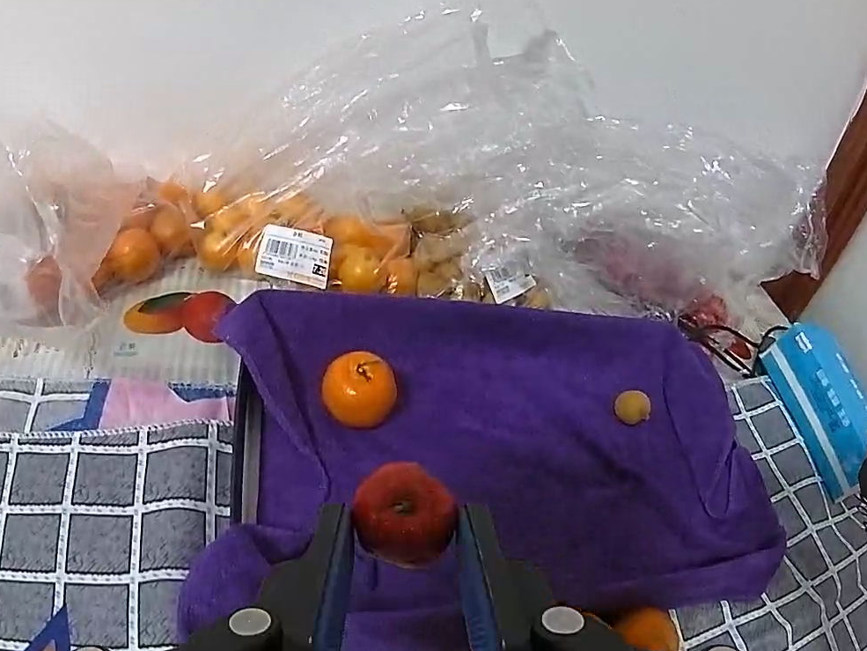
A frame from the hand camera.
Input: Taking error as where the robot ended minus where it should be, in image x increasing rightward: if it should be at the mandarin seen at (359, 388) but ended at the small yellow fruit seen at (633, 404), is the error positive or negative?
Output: positive
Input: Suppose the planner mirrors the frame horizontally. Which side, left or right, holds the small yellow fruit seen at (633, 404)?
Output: left
